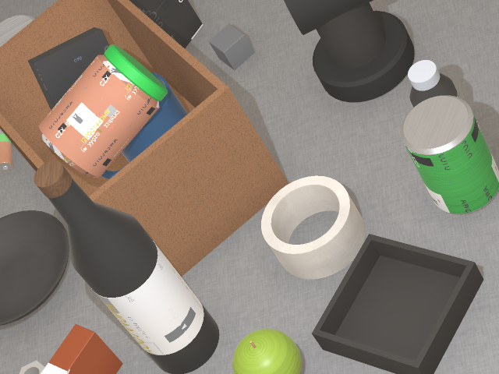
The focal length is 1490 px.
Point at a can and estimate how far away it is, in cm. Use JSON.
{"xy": [451, 154], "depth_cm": 145.0}
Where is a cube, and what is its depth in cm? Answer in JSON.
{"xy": [231, 47], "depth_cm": 176.9}
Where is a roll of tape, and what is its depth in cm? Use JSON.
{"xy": [303, 206], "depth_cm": 159.3}
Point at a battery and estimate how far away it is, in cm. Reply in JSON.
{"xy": [5, 153], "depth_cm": 183.8}
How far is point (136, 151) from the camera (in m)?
1.674
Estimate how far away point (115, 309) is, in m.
1.462
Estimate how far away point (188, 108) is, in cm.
177.8
